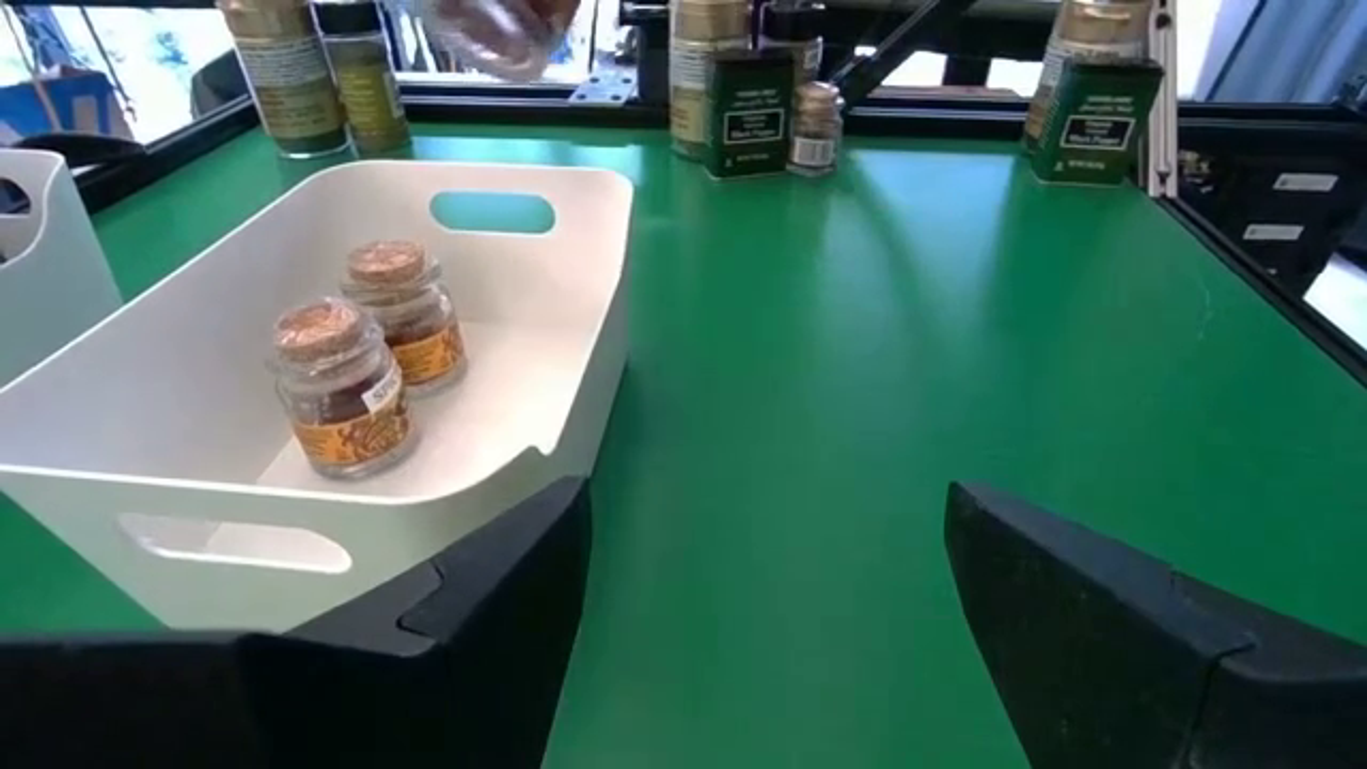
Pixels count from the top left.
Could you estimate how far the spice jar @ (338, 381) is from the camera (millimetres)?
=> Approx. 233 millimetres
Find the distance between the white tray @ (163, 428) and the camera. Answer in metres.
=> Approx. 0.215 metres
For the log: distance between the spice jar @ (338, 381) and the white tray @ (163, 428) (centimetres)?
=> Approx. 5.2 centimetres
